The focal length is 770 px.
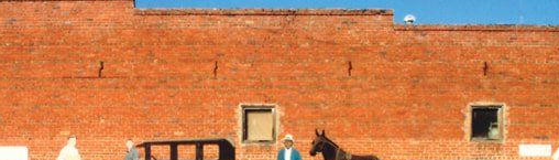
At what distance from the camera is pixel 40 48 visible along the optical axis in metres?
17.3

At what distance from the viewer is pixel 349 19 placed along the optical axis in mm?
17650

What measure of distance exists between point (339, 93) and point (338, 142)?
112 cm

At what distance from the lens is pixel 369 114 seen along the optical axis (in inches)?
693

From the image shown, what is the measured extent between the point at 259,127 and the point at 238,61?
1.58m

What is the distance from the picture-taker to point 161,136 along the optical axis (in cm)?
1731

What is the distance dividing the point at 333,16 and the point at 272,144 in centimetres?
323

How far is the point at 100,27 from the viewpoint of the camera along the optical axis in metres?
17.4

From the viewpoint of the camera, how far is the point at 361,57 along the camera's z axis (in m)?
17.7

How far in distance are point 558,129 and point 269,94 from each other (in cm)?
666

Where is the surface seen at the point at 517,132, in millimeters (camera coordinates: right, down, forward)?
(5426, 1207, 17920)

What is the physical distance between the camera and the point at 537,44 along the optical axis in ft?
59.3

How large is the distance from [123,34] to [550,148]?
1010cm

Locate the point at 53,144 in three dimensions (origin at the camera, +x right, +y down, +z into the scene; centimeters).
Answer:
(-518, 146, 1728)

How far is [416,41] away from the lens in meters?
17.8

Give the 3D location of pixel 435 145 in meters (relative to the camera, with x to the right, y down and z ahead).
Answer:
(3.54, 1.48, 17.74)

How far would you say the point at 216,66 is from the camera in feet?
57.2

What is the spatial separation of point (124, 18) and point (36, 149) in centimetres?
363
